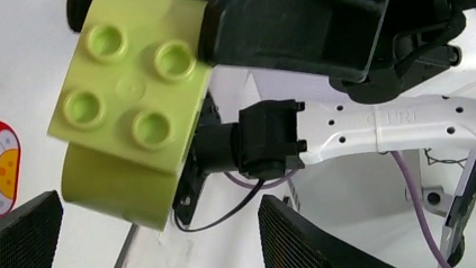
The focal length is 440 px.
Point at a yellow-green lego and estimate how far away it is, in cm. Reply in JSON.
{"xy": [135, 83], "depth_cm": 10.1}
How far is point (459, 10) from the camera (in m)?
0.23
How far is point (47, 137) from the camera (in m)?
0.36
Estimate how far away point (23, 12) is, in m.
0.35
